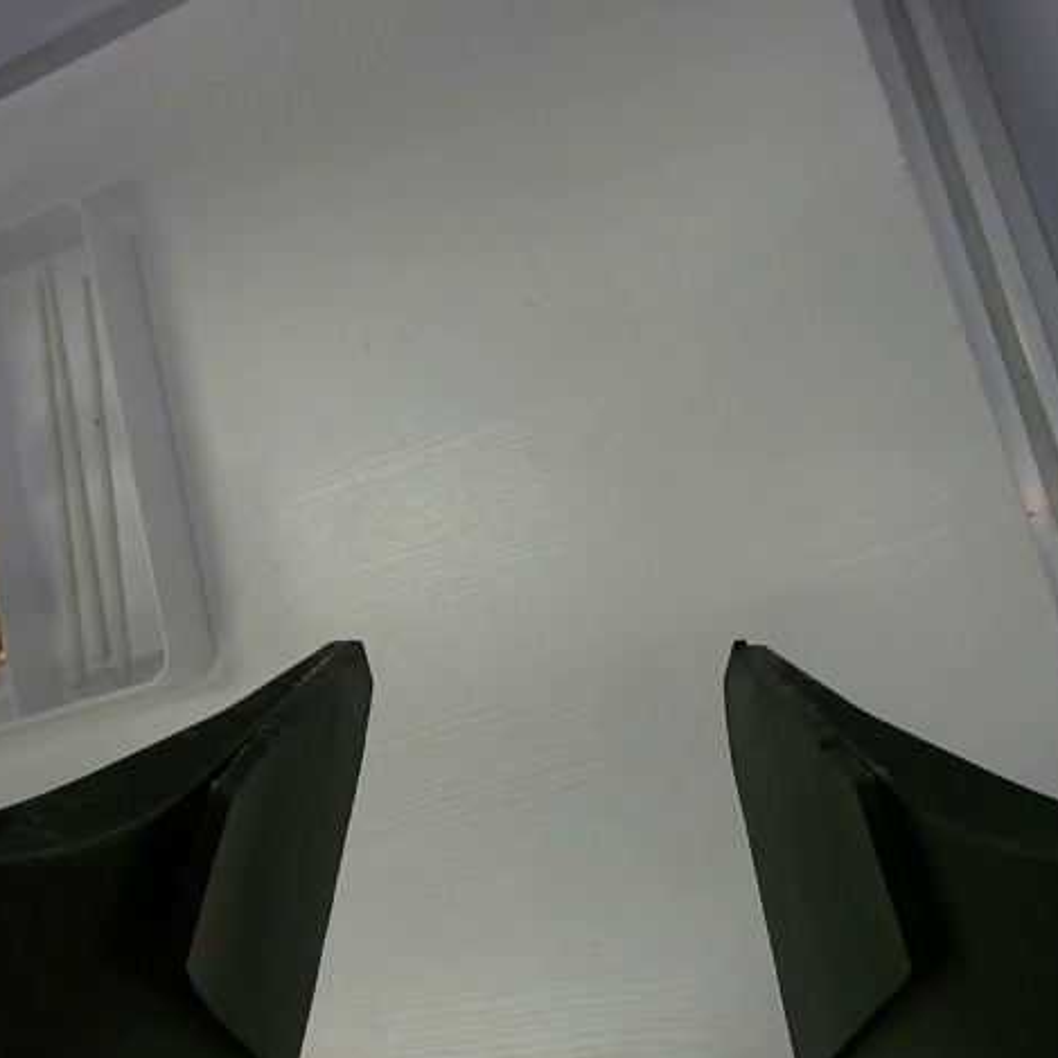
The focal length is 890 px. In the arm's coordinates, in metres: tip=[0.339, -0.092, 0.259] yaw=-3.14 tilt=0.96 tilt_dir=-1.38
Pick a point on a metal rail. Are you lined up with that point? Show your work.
Metal rail: pixel (1025, 407)
Going straight down, the gripper lands at: (700, 631)
Gap right in the image: about 0.136 m
Gap up in the image: about 0.094 m
Image right, in the arm's axes = (cos(yaw), sin(yaw)) = (cos(-3.14), sin(-3.14)) = (-1.000, -0.002)
Image up, in the arm's axes = (-sin(yaw), cos(yaw)) = (0.002, -1.000)
Move = gap right * image right + gap up * image up = 0.136 * (-1.000, -0.002) + 0.094 * (0.002, -1.000) = (-0.136, -0.094) m
New position = tip + move = (0.339, -0.092) + (-0.136, -0.094) = (0.203, -0.186) m
Distance to move = sqrt((-0.136)^2 + (-0.094)^2) = 0.165 m
Lined up (within 0.02 m)? 0.165 >= 0.02, so no
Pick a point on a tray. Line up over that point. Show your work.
Tray: pixel (170, 474)
Going straight down, the gripper lands at: (700, 631)
Gap right in the image: about -0.277 m
Gap up in the image: about 0.082 m
Image right, in the arm's axes = (cos(yaw), sin(yaw)) = (cos(-3.14), sin(-3.14)) = (-1.000, -0.002)
Image up, in the arm's axes = (-sin(yaw), cos(yaw)) = (0.002, -1.000)
Move = gap right * image right + gap up * image up = -0.277 * (-1.000, -0.002) + 0.082 * (0.002, -1.000) = (0.277, -0.081) m
New position = tip + move = (0.339, -0.092) + (0.277, -0.081) = (0.616, -0.173) m
Distance to move = sqrt(0.277^2 + (-0.081)^2) = 0.289 m
Lined up before moving (within 0.02 m)? 0.289 >= 0.02, so no
